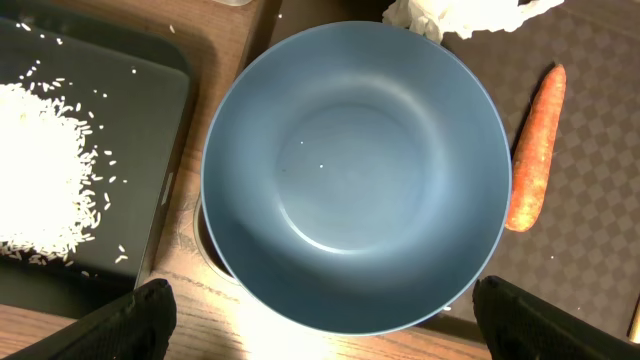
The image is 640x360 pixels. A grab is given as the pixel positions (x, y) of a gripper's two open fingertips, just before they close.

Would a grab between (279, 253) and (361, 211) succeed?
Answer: No

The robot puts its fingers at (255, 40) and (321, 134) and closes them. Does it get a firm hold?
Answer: Yes

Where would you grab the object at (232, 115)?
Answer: [[243, 46], [318, 141]]

